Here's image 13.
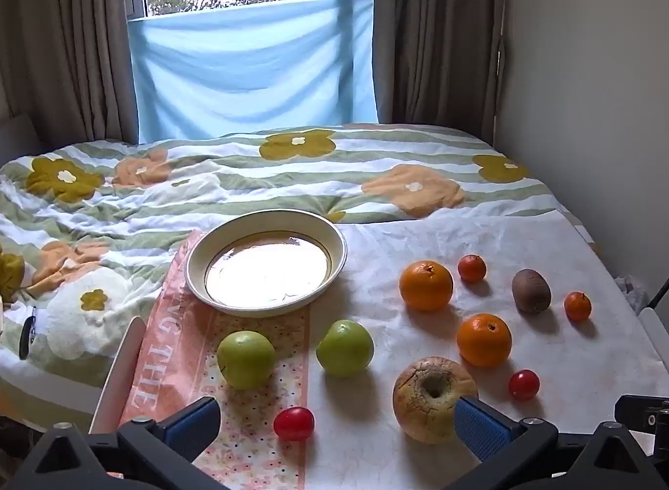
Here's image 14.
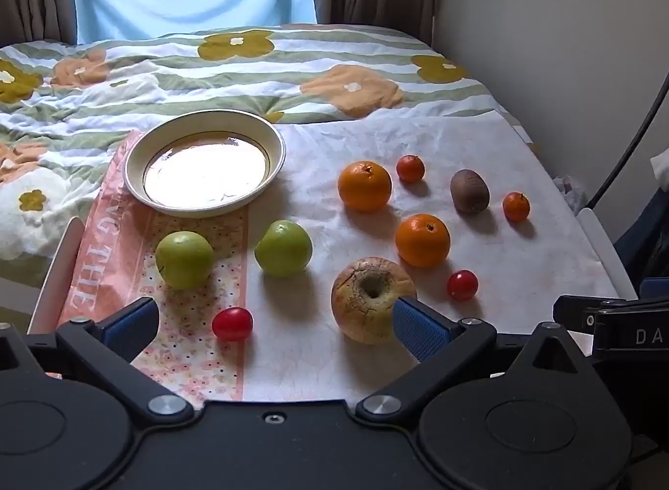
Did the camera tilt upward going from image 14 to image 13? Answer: yes
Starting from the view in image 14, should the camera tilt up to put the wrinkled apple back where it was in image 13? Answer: yes
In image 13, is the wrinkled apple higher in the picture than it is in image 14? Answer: no
